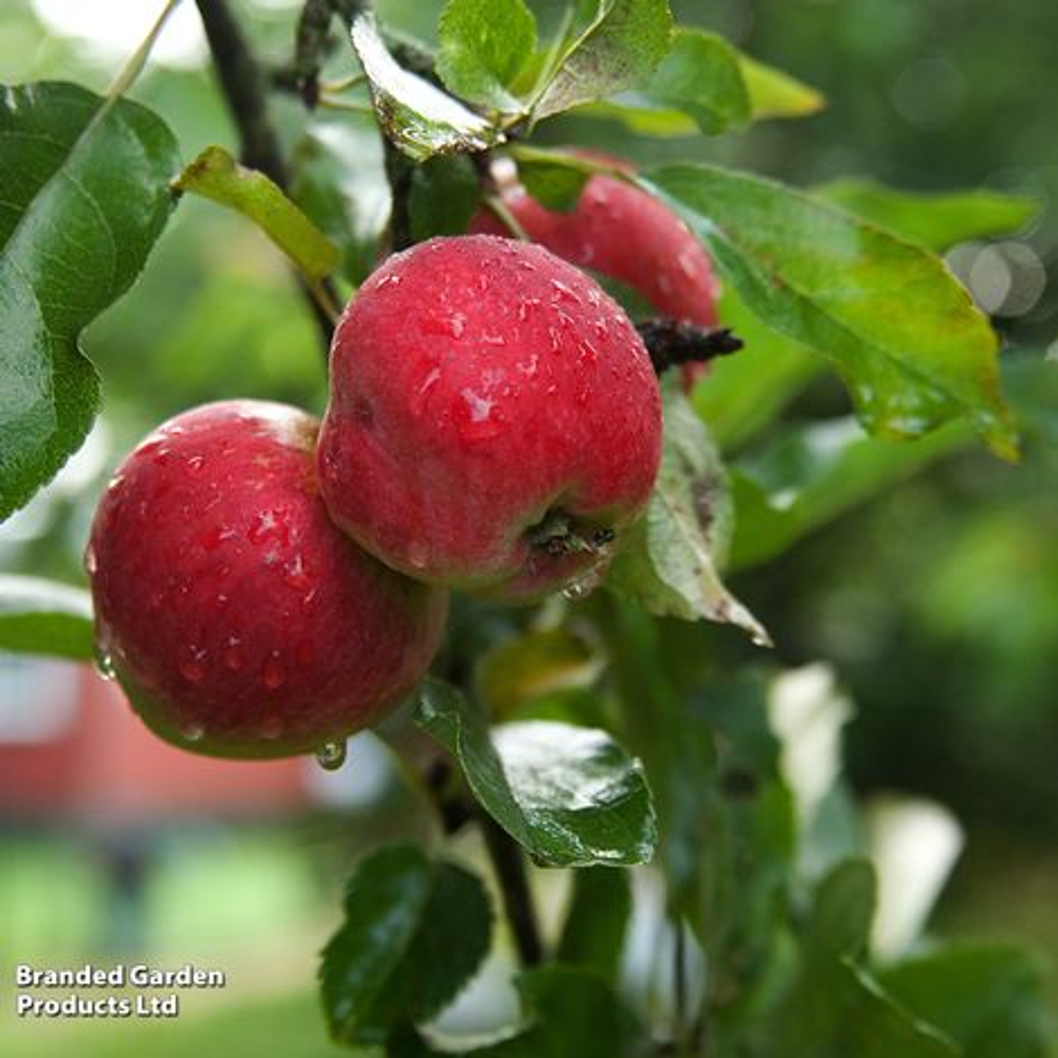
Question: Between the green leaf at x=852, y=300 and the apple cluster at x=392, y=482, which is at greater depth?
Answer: green leaf

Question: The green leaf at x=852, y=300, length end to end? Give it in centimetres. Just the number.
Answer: 8.7

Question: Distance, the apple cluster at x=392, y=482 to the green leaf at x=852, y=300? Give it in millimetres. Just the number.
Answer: 114

